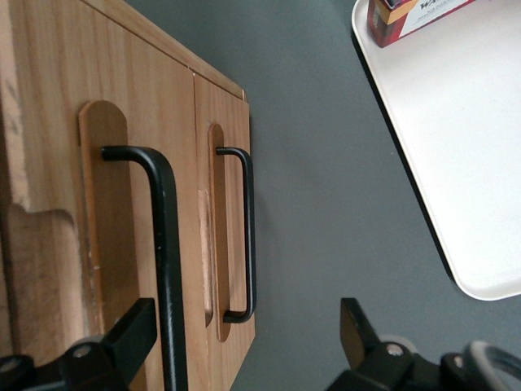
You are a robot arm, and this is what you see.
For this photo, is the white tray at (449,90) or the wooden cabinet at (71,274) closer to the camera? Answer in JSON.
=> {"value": "wooden cabinet"}
